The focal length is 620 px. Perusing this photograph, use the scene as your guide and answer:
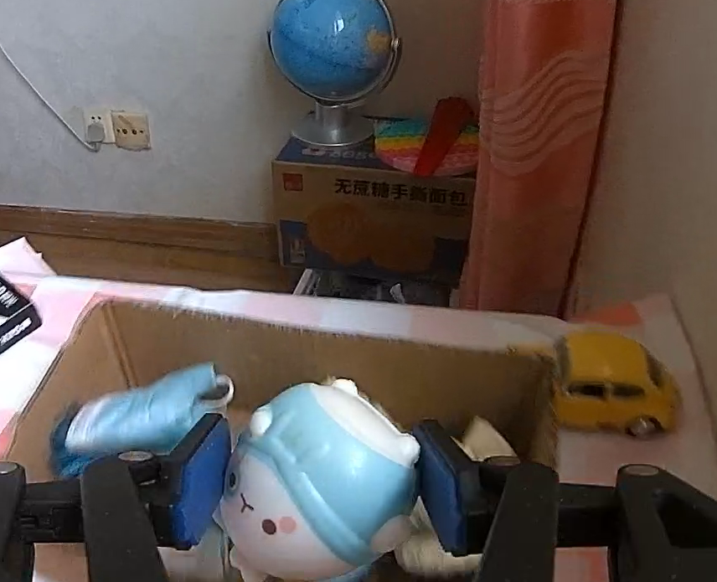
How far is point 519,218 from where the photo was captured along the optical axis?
764 mm

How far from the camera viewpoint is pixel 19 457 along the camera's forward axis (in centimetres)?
23.7

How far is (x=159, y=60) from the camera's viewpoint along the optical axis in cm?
115.1

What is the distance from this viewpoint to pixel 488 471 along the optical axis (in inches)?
3.91

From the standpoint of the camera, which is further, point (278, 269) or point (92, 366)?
point (278, 269)

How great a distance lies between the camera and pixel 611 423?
0.318 m

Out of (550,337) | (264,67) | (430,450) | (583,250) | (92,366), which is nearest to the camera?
(430,450)

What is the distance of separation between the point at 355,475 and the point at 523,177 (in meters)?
0.669

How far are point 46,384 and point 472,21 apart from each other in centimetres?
97.5

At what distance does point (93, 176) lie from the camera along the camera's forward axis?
1.353 meters

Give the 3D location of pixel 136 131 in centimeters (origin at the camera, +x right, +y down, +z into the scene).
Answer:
(-47.7, -34.4, 125.8)

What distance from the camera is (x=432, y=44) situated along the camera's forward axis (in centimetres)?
105.1

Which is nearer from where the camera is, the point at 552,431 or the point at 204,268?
the point at 552,431

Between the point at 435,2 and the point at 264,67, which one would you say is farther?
the point at 264,67

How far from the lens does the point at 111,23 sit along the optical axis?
1112 millimetres

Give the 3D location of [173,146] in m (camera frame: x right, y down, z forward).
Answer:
(-0.391, -0.307, 1.266)

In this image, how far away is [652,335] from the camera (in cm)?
39.8

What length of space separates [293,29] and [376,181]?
268 mm

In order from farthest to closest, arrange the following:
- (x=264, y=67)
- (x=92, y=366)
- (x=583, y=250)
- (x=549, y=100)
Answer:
(x=264, y=67)
(x=583, y=250)
(x=549, y=100)
(x=92, y=366)

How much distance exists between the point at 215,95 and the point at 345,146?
0.342 m

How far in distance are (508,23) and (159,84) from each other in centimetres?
80.7

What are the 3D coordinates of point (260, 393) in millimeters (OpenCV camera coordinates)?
(-50, 53, 318)

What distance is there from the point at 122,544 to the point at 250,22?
1.154 metres
